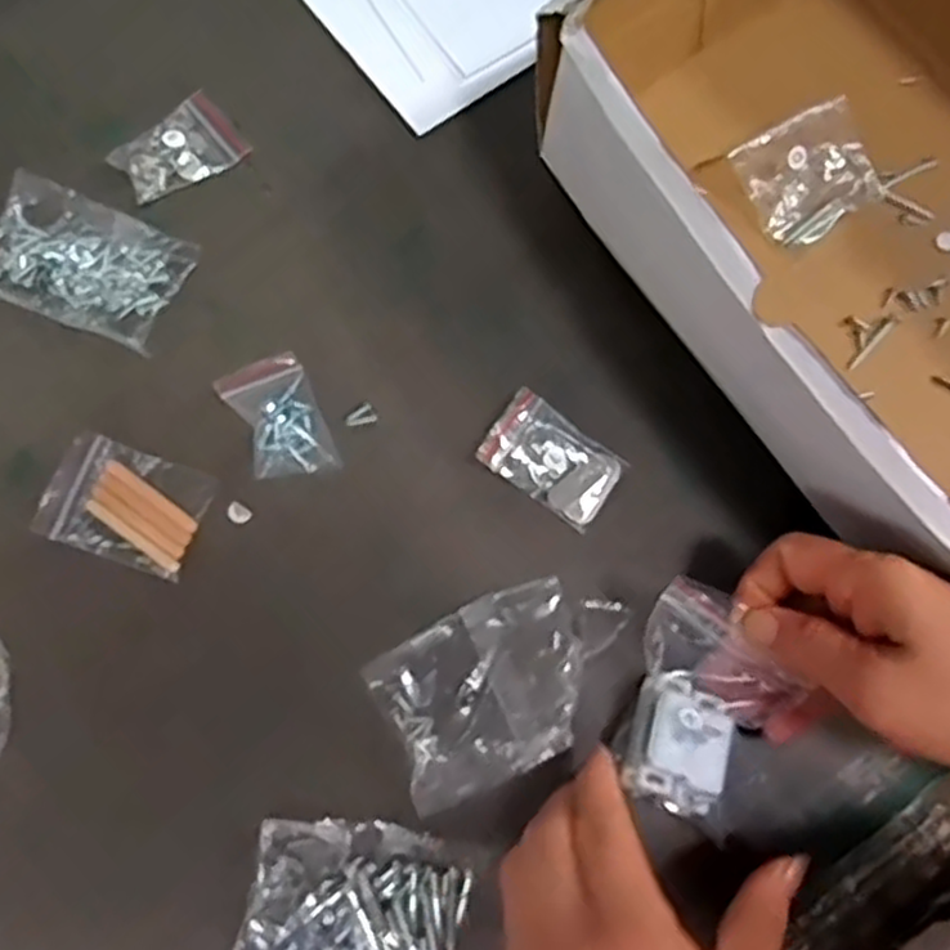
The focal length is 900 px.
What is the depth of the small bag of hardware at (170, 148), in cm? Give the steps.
Edges: (135, 200), (236, 129)
Actual size ~ 5.9 cm
Size in the image = sqrt((236 - 135)**2 + (200 - 129)**2) = 123 px
Distance = focal length * actual size / size in the image = 900 * 5.9 / 123 = 43.2 cm
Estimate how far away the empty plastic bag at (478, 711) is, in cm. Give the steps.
Edges: (397, 732), (629, 616)
Actual size ~ 10.8 cm
Size in the image = sqrt((629 - 397)**2 + (732 - 616)**2) = 259 px
Distance = focal length * actual size / size in the image = 900 * 10.8 / 259 = 37.5 cm
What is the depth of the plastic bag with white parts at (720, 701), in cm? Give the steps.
Edges: (745, 636), (621, 779)
Actual size ~ 7.6 cm
Size in the image = sqrt((745 - 621)**2 + (779 - 636)**2) = 189 px
Distance = focal length * actual size / size in the image = 900 * 7.6 / 189 = 36.2 cm
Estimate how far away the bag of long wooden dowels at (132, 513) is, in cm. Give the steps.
Edges: (54, 473), (198, 527)
Actual size ~ 6.8 cm
Size in the image = sqrt((198 - 54)**2 + (527 - 473)**2) = 154 px
Distance = focal length * actual size / size in the image = 900 * 6.8 / 154 = 39.7 cm
